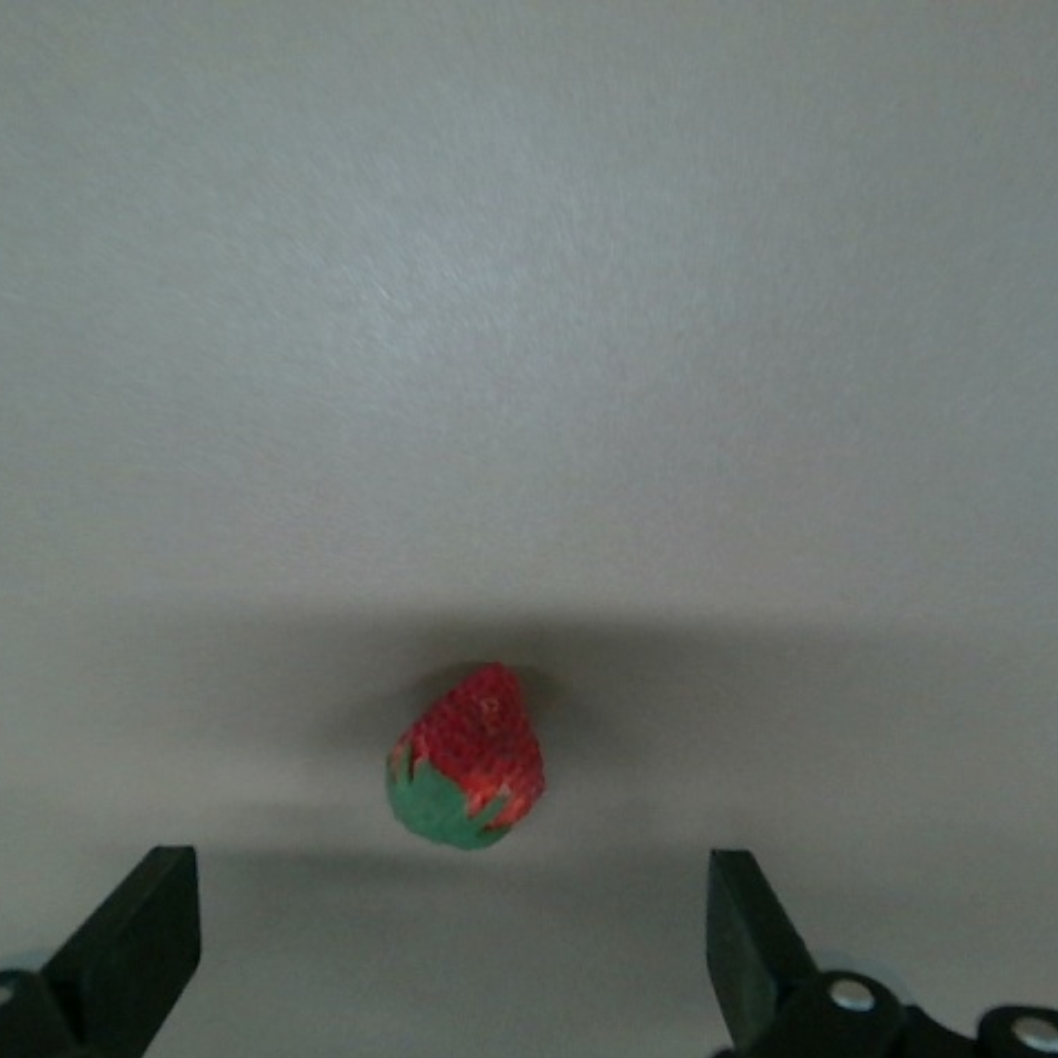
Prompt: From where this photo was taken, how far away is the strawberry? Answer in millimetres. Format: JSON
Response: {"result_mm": 165}

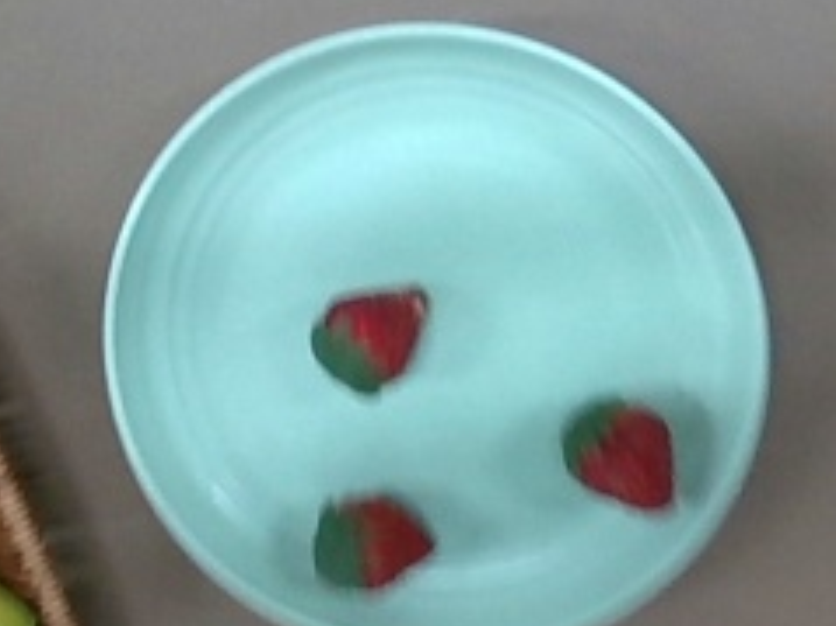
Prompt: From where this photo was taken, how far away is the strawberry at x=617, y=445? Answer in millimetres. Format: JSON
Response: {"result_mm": 402}

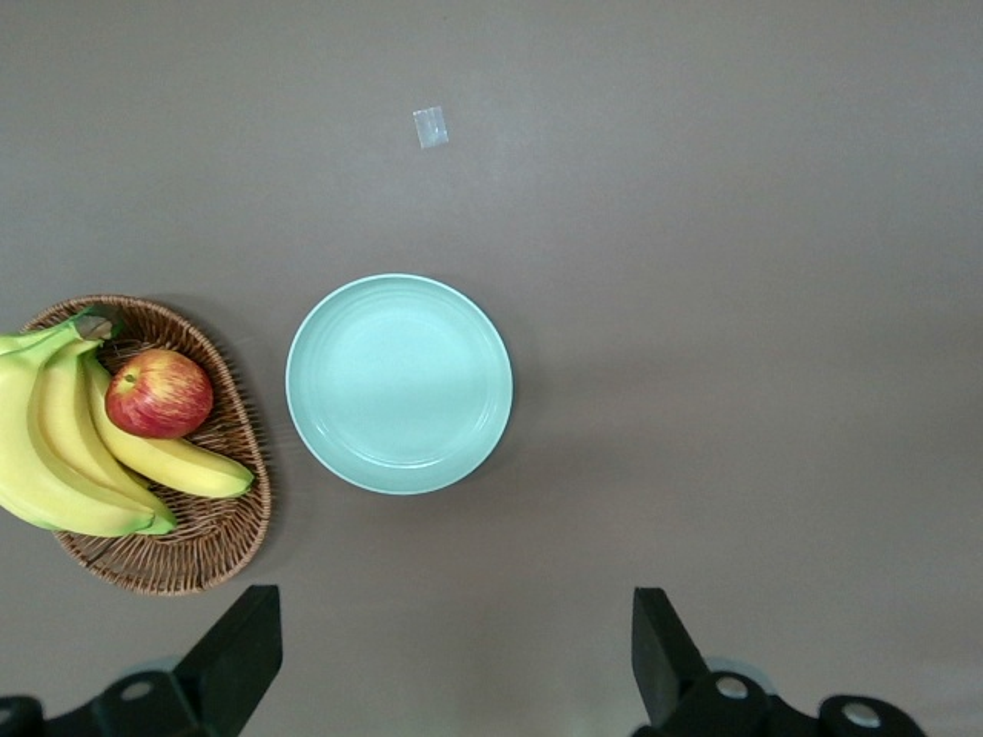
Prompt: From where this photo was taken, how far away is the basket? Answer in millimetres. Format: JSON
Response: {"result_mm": 559}

